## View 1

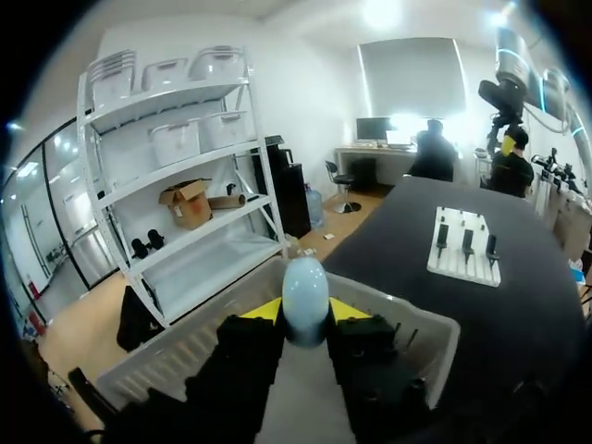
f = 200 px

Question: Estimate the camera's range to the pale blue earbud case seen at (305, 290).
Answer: 10.1 cm

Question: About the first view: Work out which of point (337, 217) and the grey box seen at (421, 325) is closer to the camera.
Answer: the grey box seen at (421, 325)

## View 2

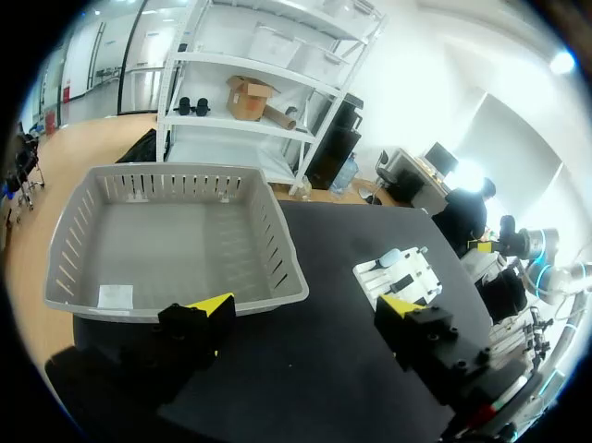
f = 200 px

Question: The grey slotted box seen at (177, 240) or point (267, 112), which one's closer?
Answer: the grey slotted box seen at (177, 240)

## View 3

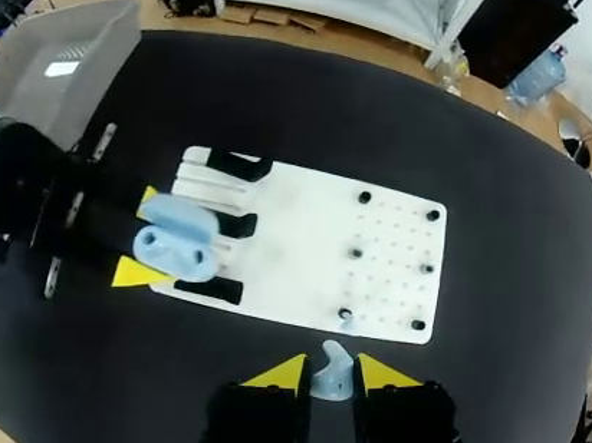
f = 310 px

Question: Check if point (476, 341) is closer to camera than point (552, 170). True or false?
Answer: true

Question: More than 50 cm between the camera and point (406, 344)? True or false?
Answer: false

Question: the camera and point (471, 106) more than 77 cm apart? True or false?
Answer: false

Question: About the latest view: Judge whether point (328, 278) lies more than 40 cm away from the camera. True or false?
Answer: false

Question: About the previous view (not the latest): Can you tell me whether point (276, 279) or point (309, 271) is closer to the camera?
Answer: point (276, 279)

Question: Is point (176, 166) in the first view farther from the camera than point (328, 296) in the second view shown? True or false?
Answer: true

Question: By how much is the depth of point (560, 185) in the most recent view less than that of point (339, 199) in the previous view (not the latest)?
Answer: 162.8 cm

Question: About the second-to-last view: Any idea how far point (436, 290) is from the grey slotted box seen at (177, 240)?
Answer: 60.5 cm

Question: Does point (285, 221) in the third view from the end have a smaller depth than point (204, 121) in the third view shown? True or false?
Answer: false

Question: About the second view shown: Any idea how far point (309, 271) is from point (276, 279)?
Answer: 7.8 cm

